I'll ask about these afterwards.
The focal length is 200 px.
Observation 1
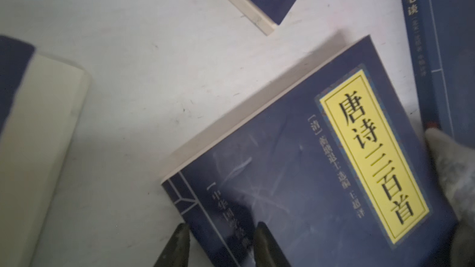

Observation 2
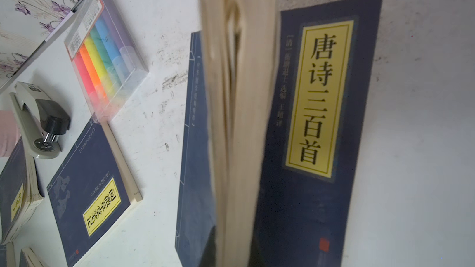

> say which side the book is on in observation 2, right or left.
left
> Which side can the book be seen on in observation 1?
right
